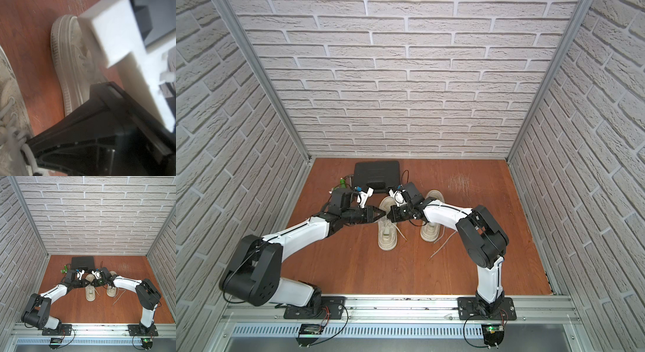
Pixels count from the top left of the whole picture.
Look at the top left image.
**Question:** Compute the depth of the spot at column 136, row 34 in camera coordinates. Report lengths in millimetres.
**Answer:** About 85 mm.

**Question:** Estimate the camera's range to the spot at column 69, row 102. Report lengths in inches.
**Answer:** About 10.8 in.

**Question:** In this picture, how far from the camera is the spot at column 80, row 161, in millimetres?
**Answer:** About 122 mm.

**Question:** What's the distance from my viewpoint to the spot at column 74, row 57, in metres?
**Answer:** About 0.265 m.

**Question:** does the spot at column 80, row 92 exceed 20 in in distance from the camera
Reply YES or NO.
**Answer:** NO.

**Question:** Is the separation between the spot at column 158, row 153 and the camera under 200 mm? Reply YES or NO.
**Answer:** YES.

